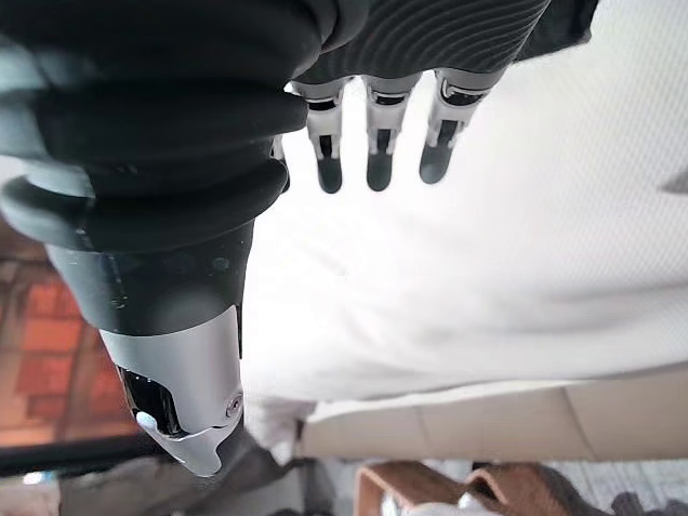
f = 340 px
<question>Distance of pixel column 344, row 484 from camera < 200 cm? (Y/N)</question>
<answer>Y</answer>
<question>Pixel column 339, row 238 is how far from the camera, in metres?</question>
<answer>0.43 m</answer>
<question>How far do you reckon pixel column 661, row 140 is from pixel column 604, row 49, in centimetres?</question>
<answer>7 cm</answer>
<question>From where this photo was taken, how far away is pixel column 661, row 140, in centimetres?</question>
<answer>21 cm</answer>
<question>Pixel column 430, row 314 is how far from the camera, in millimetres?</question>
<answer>351 mm</answer>
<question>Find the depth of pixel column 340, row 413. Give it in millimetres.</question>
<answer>714 mm</answer>
